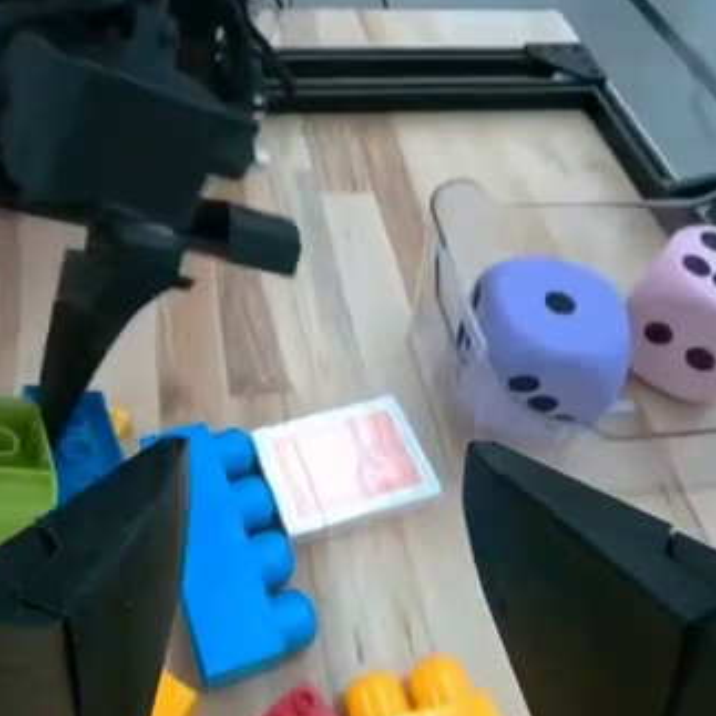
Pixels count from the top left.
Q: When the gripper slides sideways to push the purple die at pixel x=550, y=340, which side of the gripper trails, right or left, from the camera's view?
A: left
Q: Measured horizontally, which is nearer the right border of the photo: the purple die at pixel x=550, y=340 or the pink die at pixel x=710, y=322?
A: the pink die
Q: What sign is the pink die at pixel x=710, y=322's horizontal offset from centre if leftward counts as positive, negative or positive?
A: negative
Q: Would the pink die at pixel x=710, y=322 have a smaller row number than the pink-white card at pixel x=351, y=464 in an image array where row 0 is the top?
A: yes
